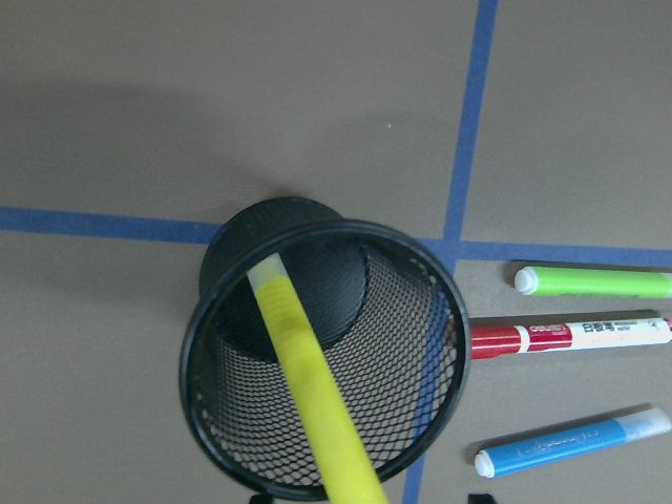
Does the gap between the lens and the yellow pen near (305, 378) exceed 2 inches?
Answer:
Yes.
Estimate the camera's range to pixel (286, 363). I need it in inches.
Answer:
6.0 inches.
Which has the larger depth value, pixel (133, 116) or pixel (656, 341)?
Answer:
Pixel (656, 341).
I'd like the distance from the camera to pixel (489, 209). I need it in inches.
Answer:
10.0 inches.
